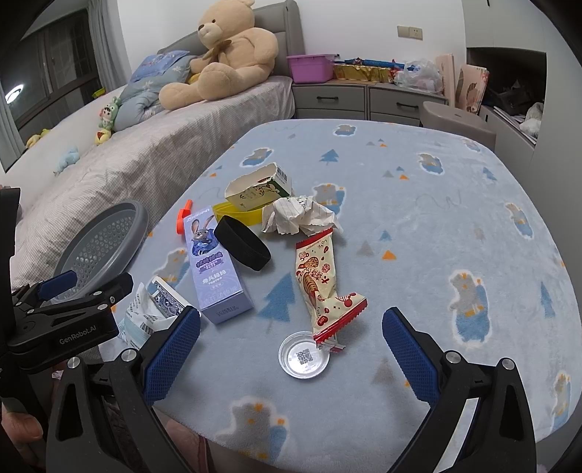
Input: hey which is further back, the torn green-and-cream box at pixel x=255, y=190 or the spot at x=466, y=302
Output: torn green-and-cream box at pixel x=255, y=190
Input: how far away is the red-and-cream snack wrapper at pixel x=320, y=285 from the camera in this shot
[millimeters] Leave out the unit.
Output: 189
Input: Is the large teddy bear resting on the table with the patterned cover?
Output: No, it is not.
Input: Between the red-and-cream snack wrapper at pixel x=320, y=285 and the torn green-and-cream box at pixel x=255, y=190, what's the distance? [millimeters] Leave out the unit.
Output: 139
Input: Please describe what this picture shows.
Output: The picture shows black gripper fingers above a table with a pale blue patterned cover, on which cartons, wrappers and other small items lie, with a bed, a large teddy bear and grey cabinets in the background.
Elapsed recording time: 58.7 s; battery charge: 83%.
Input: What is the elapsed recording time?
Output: 58.7 s
